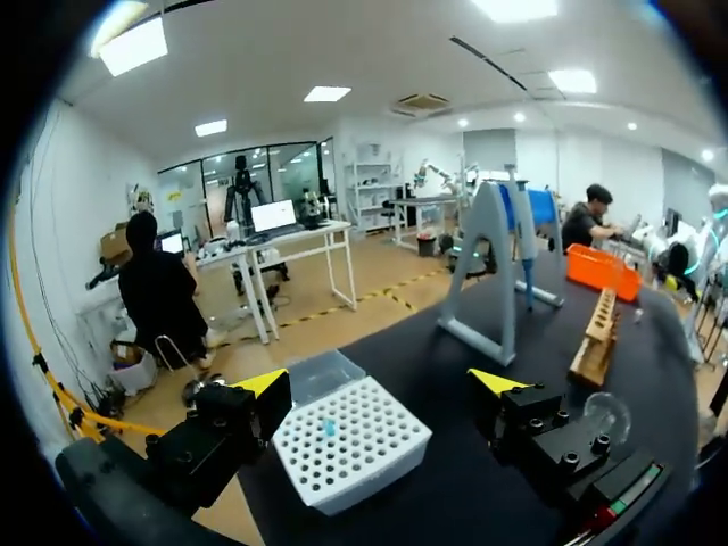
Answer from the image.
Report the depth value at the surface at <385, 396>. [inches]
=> 9.3 in
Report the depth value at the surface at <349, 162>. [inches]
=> 172.4 in
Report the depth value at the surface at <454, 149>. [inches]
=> 217.7 in
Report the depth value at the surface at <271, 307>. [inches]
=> 87.7 in
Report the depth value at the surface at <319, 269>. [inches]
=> 123.4 in
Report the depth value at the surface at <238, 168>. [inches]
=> 94.3 in
